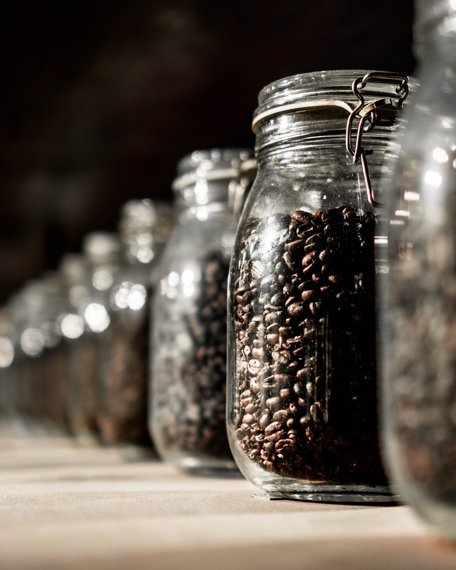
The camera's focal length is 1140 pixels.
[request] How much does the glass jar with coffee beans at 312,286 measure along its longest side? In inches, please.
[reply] ~8.6 inches
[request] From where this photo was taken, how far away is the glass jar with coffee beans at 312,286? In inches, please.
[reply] ~22.9 inches
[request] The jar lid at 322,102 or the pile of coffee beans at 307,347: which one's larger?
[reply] The pile of coffee beans
